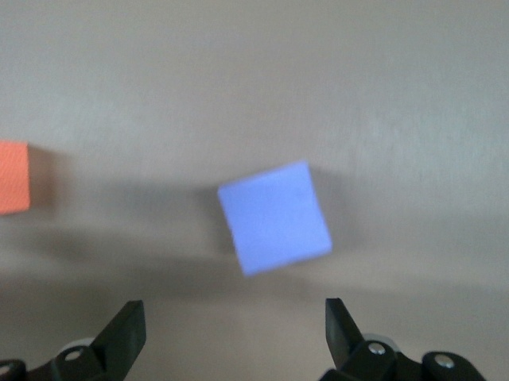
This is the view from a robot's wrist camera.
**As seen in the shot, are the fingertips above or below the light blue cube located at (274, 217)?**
In the shot, the fingertips are below the light blue cube located at (274, 217).

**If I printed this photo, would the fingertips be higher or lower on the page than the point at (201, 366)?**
In the photo, the fingertips appear higher than the point at (201, 366).

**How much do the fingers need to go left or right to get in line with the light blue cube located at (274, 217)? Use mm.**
22 millimetres right to line up with the light blue cube located at (274, 217).

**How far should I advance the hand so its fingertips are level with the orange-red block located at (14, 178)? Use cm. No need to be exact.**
Around 8 centimetres to go.

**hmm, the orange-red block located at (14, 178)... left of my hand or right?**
Should be left.

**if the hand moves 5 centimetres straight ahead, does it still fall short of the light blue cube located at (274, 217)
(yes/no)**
No

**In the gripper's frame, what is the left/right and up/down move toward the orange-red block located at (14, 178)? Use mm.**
To line the gripper up with the orange-red block located at (14, 178) in its own frame, it should move 177 millimetres left and 61 millimetres up.

